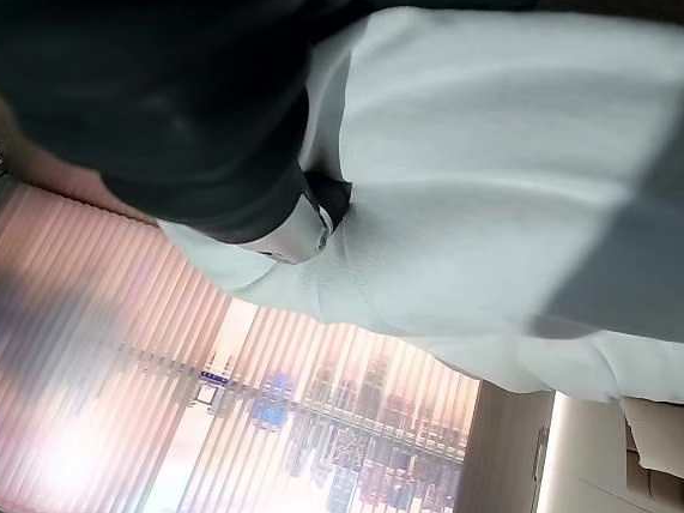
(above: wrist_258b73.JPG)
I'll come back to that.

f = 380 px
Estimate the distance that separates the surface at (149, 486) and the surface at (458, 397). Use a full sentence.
The actual distance between the surface at (149, 486) and the surface at (458, 397) is close to 1.3 m.
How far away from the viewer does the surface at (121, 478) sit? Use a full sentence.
From where the picture was taken, the surface at (121, 478) is about 1.4 m away.
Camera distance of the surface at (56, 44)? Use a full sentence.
The distance between the lens and the surface at (56, 44) is 0.1 m.
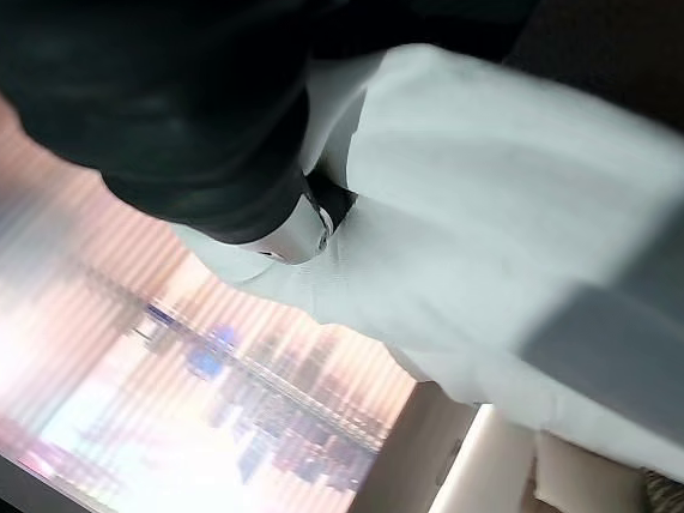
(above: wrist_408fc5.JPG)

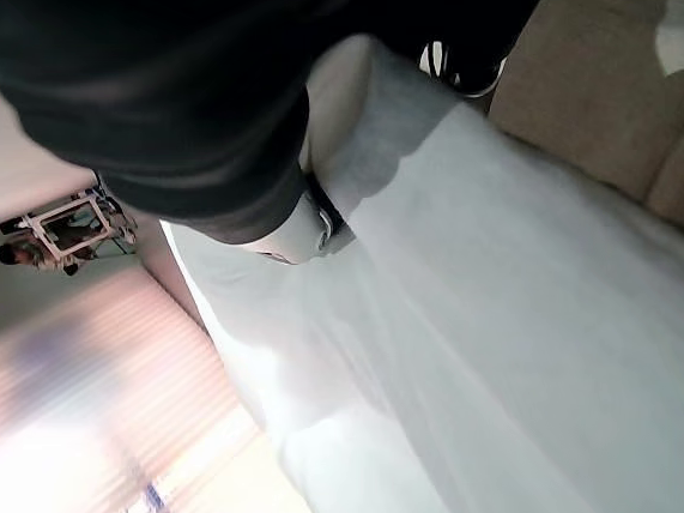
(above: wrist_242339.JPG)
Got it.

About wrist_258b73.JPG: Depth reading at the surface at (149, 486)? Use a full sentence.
The surface at (149, 486) lies at roughly 1.4 m from the camera.
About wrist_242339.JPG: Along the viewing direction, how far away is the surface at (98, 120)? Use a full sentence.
The camera sees the surface at (98, 120) at a depth of 0.1 m.
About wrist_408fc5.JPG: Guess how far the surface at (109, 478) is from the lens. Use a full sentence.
The depth of the surface at (109, 478) is 1.4 m.
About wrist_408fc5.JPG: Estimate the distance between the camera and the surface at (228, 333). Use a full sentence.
The estimated depth of the surface at (228, 333) from the camera is 1.5 m.
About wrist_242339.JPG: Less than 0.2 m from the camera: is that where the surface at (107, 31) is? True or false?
True.
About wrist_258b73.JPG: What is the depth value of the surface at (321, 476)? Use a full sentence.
The z-distance from the camera to the surface at (321, 476) is 1.5 m.
